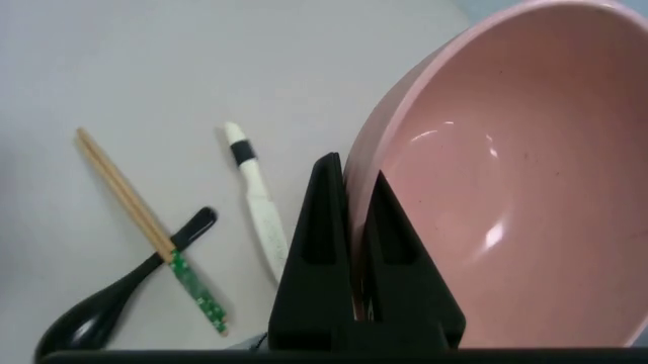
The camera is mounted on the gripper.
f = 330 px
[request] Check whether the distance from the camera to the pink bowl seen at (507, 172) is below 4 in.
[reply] no
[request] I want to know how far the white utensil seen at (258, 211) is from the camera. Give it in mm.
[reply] I'd estimate 342 mm.
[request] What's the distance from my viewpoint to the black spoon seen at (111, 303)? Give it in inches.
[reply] Its depth is about 9.9 in.
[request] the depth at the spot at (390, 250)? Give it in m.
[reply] It's 0.086 m away.
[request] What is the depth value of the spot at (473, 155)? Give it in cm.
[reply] Its depth is about 16.3 cm.
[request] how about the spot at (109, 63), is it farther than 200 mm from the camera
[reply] yes
